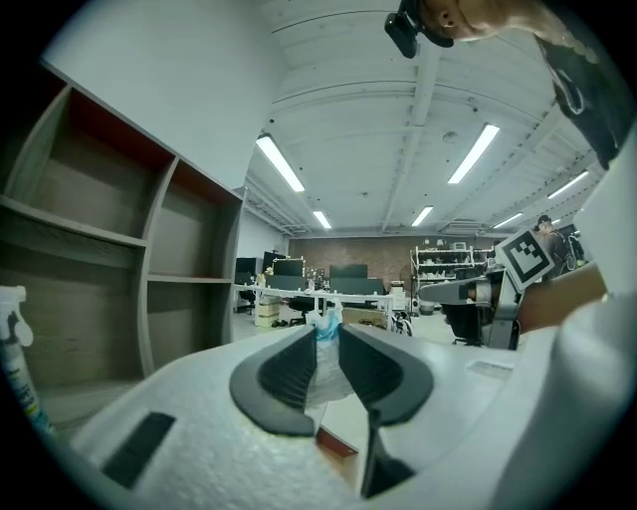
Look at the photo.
how far away is the spot at [434, 317] from the camera in this shot
10.2 feet

Not the pixel distance, the real one: how far is the spot at [401, 128] from the spot at [455, 295]?
6.7 feet

If you measured straight from the spot at [422, 186] to the spot at [434, 317] with a ruler, what would you get?
10.3 feet

Which would the camera see as farther away: the spot at [401, 128] or the spot at [296, 299]?
the spot at [296, 299]

